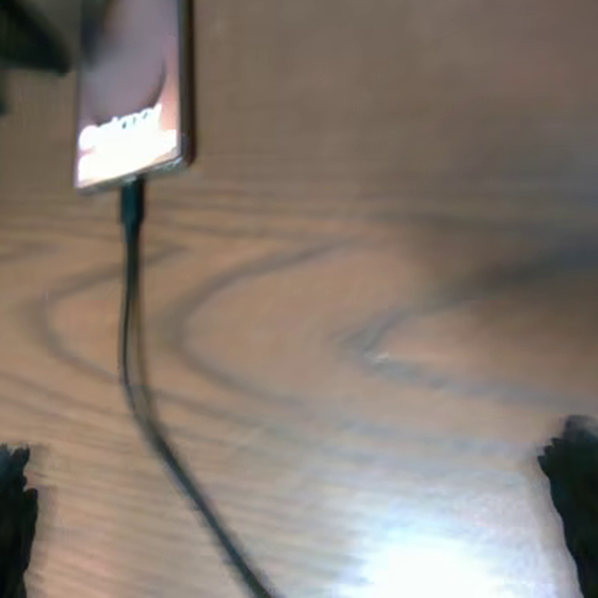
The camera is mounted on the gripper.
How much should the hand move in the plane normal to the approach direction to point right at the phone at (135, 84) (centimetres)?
That's 7.9 centimeters left and 3.4 centimeters up.
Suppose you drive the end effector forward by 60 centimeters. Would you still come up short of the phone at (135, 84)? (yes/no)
No
